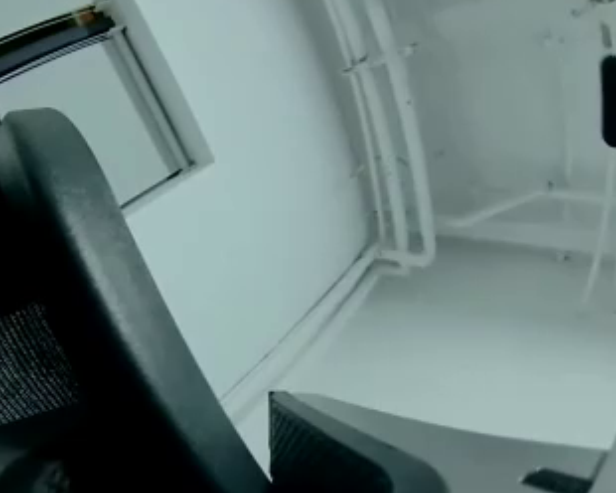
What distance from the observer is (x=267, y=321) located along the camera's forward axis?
5.264ft

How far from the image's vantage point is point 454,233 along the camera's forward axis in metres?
2.610

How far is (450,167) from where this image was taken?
2.418 metres

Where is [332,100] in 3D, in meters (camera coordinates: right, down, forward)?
(0.185, -0.898, 1.819)

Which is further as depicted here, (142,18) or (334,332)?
(334,332)

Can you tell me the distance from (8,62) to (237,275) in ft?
4.427

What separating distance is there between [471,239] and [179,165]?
2394 mm

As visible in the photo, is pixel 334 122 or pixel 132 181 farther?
pixel 334 122

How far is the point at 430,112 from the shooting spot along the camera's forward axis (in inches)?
88.10

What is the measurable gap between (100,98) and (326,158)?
50.17 inches

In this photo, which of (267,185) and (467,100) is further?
(467,100)

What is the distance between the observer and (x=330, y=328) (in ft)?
6.450

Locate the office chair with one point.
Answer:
(76,311)

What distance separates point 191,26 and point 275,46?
1.625 feet

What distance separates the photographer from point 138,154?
3.673ft

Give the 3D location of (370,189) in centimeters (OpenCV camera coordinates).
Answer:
(46.2, -40.8, 225.6)

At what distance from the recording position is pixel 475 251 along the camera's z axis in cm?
248.0

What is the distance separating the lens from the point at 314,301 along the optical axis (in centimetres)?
190.4
